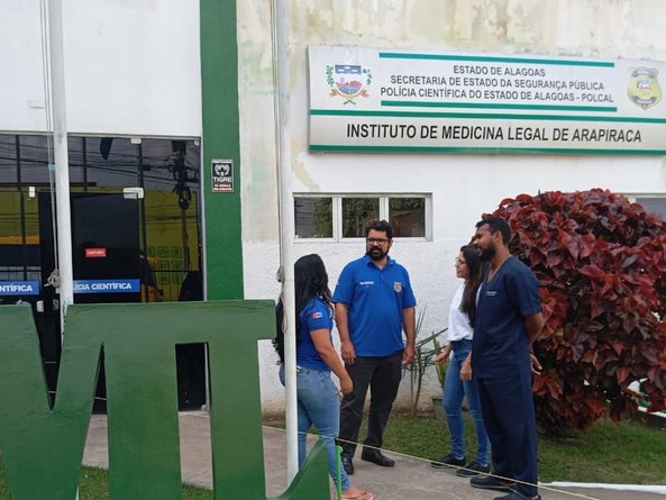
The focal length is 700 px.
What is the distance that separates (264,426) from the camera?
20.1ft

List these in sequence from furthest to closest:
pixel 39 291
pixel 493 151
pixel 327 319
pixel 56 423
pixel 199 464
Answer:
1. pixel 493 151
2. pixel 39 291
3. pixel 199 464
4. pixel 327 319
5. pixel 56 423

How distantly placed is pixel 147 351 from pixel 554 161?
18.1 feet

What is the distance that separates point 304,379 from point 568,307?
2358 mm

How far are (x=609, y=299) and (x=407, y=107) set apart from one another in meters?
2.66

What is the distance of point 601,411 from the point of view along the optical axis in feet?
17.9

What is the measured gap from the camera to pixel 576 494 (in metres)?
4.58

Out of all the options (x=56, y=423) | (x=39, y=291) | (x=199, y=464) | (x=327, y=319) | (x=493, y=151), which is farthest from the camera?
(x=493, y=151)

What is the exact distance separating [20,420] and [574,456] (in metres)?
4.38

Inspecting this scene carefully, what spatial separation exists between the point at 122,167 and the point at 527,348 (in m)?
3.77

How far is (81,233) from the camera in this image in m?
6.02

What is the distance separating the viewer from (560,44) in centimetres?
737

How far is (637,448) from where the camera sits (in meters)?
5.97

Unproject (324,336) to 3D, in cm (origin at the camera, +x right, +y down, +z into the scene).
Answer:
(-5, 48, 390)

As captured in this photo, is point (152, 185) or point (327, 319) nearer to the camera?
point (327, 319)

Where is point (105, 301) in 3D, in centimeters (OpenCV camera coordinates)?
(-202, 46, 607)

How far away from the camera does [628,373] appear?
532 centimetres

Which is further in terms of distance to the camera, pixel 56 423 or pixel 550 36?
pixel 550 36

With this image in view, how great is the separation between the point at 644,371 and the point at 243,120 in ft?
12.8

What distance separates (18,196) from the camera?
588 centimetres

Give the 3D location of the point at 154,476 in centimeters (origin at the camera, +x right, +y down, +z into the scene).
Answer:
(-76, 97, 292)

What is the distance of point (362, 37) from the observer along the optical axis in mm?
6738
